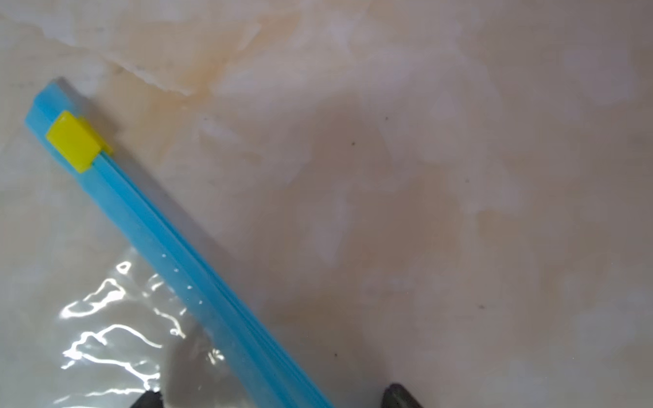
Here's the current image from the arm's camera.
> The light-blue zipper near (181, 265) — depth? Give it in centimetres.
About 9.1 centimetres.
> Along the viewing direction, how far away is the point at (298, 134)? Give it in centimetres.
About 9.5 centimetres.
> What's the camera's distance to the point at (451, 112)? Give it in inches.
About 3.9 inches.
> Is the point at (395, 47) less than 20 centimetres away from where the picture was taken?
Yes.
